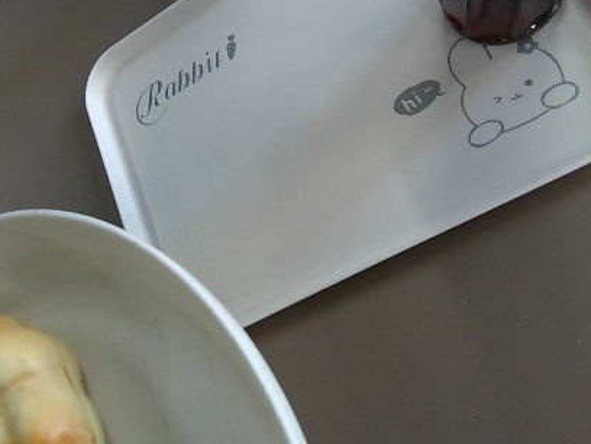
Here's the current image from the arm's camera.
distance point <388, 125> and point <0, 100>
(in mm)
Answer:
316 mm
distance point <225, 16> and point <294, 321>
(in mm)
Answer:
208 mm
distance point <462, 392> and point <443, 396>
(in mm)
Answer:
10 mm
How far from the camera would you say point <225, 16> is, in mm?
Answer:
448 mm
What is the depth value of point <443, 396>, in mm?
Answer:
355 mm
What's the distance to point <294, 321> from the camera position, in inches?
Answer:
15.6 in
